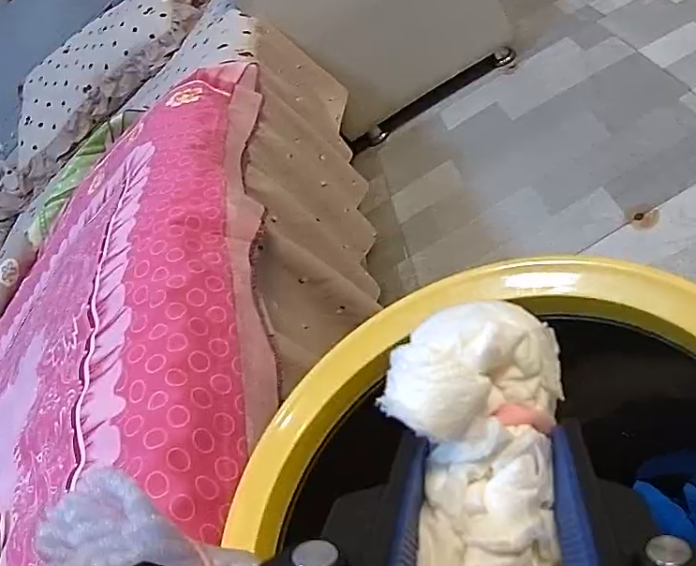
The point at (21, 432) nearer to the lens than the point at (680, 96)? Reply YES or NO.

YES

The point at (154, 340) nearer to the lens than the point at (647, 151)? Reply YES or NO.

YES

The point at (574, 396) nearer to the lens than the point at (394, 2)? Reply YES or NO.

YES

